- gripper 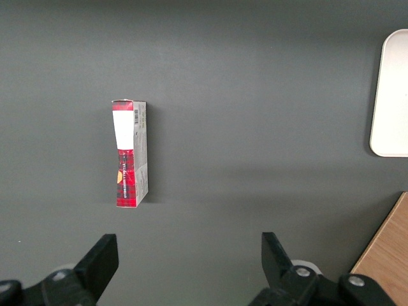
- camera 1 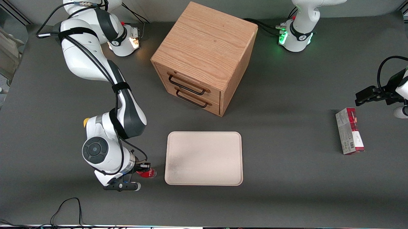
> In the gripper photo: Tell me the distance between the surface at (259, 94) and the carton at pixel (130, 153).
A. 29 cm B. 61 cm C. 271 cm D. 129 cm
A
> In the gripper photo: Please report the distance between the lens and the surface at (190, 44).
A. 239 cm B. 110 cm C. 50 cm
C
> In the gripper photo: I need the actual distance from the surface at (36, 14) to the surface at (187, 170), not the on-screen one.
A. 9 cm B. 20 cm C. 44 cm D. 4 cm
C
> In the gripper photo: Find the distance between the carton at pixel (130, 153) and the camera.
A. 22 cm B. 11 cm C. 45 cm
C
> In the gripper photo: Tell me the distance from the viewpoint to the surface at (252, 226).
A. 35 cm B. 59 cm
B
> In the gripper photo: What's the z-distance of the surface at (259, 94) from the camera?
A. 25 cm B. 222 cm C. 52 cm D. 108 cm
C
